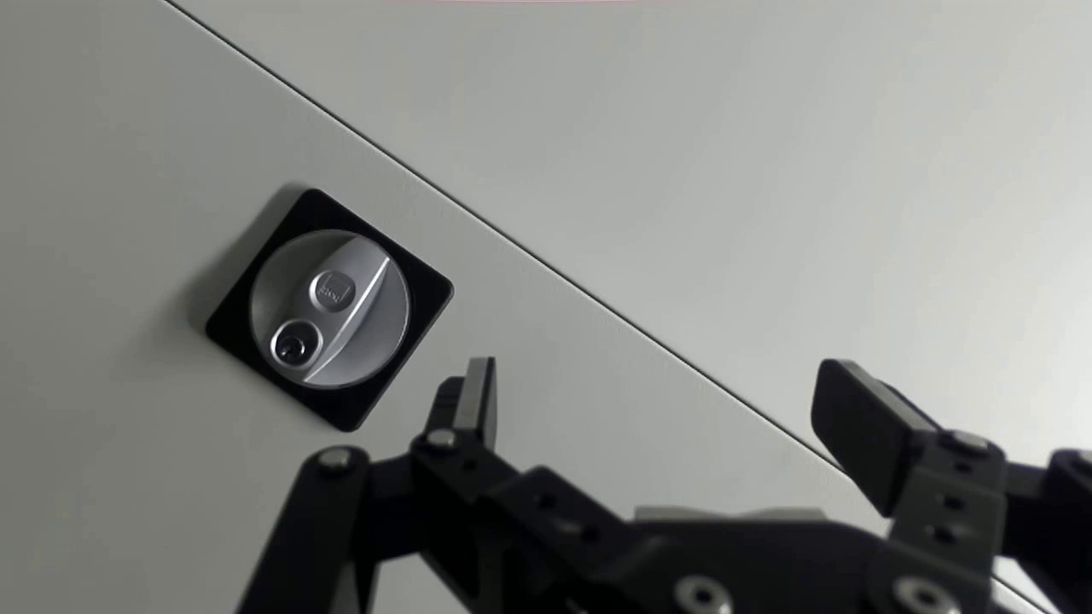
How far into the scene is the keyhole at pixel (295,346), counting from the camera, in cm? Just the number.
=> 27.1
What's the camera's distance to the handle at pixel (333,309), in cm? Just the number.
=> 27.5
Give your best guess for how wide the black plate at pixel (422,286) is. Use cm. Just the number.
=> 9.0
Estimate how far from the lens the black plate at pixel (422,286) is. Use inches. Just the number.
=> 11.4
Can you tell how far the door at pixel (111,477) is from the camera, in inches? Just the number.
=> 10.8
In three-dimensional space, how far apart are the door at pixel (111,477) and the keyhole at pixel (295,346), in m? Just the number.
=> 0.108
